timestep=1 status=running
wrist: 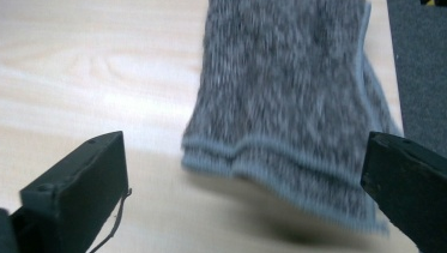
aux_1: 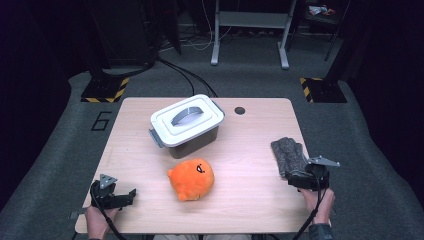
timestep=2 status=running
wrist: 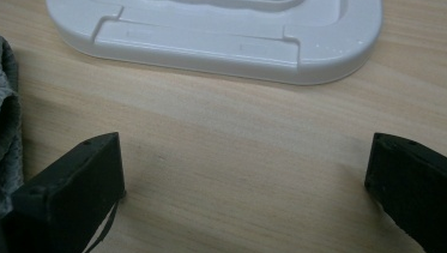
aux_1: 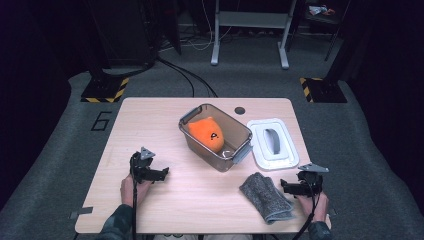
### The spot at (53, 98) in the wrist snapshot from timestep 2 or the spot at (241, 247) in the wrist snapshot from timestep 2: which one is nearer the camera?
the spot at (241, 247) in the wrist snapshot from timestep 2

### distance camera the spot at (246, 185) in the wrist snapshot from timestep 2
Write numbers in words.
ten centimetres

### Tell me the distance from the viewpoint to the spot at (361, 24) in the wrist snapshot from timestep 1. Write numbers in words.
sixteen centimetres

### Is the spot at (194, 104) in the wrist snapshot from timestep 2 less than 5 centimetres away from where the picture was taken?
nope

